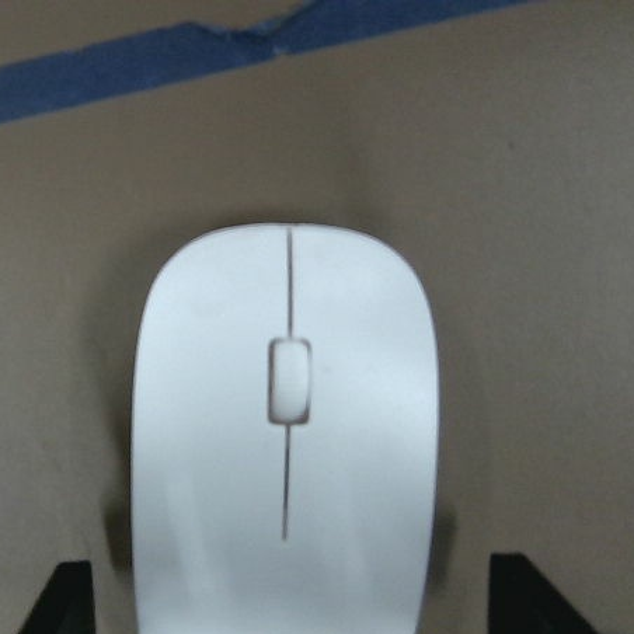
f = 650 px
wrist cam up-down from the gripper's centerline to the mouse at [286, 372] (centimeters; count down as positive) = -5.6
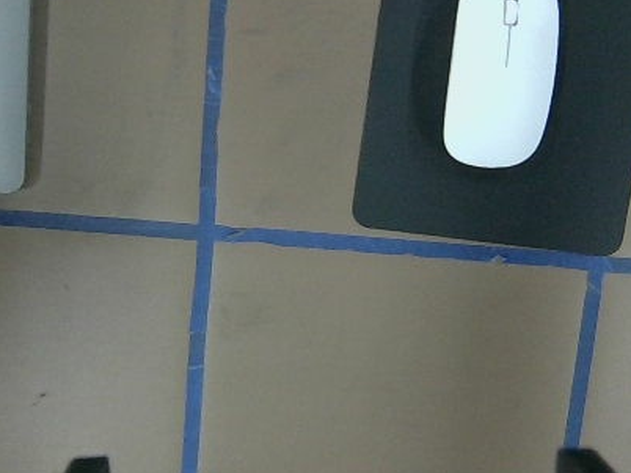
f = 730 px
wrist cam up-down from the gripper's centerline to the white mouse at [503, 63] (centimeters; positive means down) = -10.8
